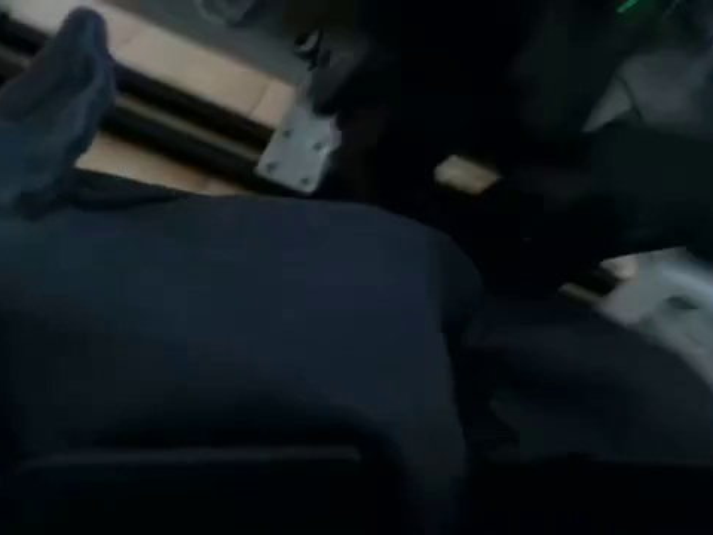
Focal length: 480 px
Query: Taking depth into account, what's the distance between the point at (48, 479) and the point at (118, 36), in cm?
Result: 54.4 cm
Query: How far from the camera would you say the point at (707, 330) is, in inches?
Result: 12.9 in
